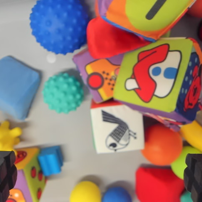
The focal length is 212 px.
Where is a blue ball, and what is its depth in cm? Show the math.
Location: (116, 195)
Opposite edges: (103, 194), (129, 194)
Apparent span = 129 - 103 = 26 px
Physical span ≈ 5.0 cm
Distance = focal length · physical span / apparent span = 212 · 5.0 / 26 = 40.8 cm
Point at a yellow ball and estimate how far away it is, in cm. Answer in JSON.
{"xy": [85, 192], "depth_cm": 39.6}
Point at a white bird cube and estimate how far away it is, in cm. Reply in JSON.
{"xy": [117, 128], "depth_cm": 32.7}
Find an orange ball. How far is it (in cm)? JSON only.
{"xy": [162, 144], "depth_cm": 34.4}
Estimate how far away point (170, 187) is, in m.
0.395
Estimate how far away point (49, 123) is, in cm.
41.1
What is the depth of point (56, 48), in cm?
30.8
